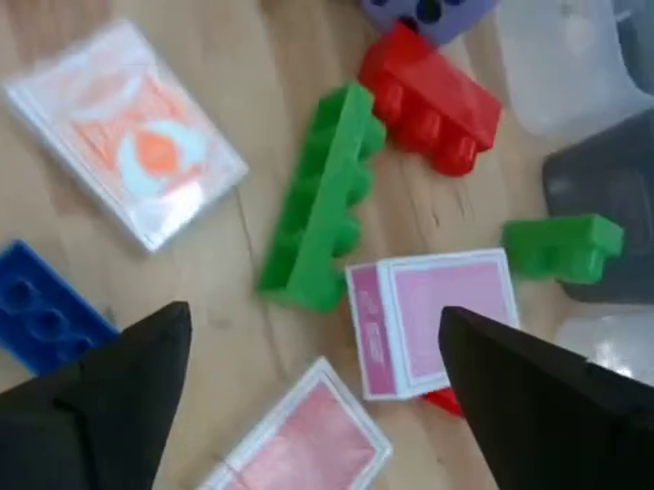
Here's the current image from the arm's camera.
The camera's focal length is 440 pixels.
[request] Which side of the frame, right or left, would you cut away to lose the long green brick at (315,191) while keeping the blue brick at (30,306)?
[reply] right
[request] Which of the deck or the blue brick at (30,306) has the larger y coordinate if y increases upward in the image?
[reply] the deck
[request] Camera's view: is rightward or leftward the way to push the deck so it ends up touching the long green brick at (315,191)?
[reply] rightward
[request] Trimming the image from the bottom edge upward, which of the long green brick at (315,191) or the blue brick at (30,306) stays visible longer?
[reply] the long green brick
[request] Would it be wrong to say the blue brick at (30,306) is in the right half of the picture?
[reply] yes
